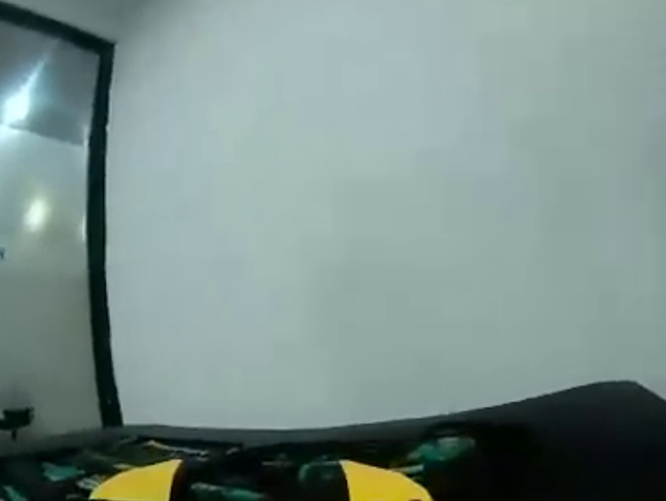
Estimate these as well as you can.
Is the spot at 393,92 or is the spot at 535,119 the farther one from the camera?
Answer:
spot at 393,92
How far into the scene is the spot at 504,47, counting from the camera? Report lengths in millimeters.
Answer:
586
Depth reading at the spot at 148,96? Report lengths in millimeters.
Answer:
1107
